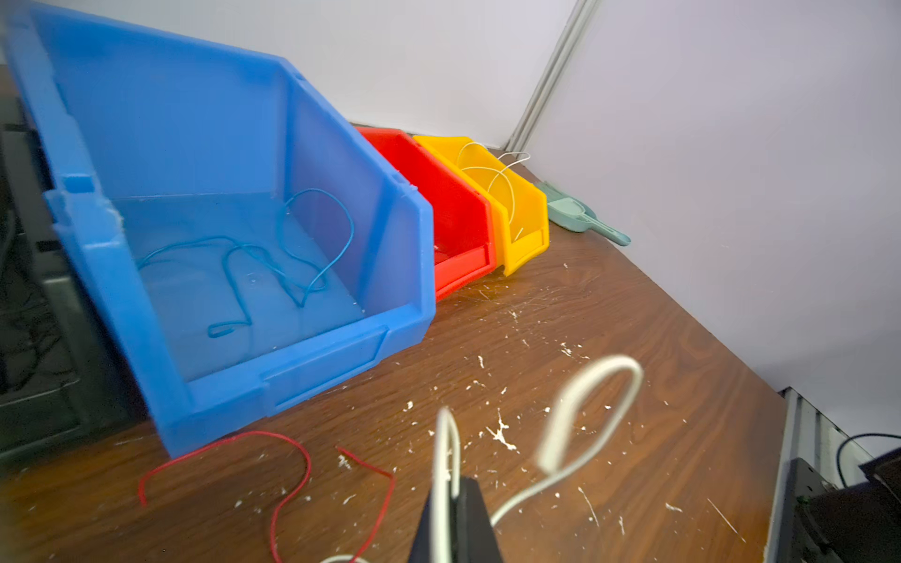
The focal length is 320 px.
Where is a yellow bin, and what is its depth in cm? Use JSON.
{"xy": [530, 214], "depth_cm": 43.1}
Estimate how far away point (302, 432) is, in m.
0.194
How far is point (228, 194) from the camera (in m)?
0.297
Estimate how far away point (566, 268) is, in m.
0.483
